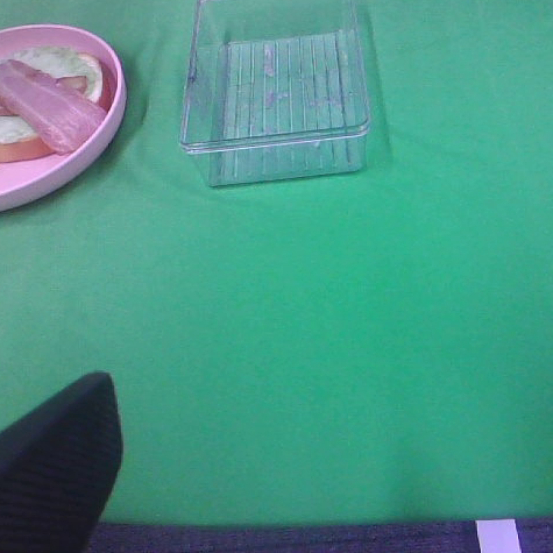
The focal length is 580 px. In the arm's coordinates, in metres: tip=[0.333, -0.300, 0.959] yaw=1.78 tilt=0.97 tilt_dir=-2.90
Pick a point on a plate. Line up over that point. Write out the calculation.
Plate: pixel (1, 186)
Where the gripper would land: below the image
Gap right in the image ≈ -0.252 m
Gap up in the image ≈ 0.255 m
Image right, in the arm's axes = (cos(yaw), sin(yaw)) = (cos(1.78), sin(1.78)) = (-0.208, 0.978)
Image up, in the arm's axes = (-sin(yaw), cos(yaw)) = (-0.978, -0.208)
Move = gap right × image right + gap up × image up = -0.252 × (-0.208, 0.978) + 0.255 × (-0.978, -0.208) = (-0.197, -0.299) m
New position = tip + move = (0.333, -0.300) + (-0.197, -0.299) = (0.136, -0.599) m
Length of the move = √((-0.197)² + (-0.299)²) = 0.358 m
Lined up to begin with (within 0.02 m)? 0.358 ≥ 0.02, so no
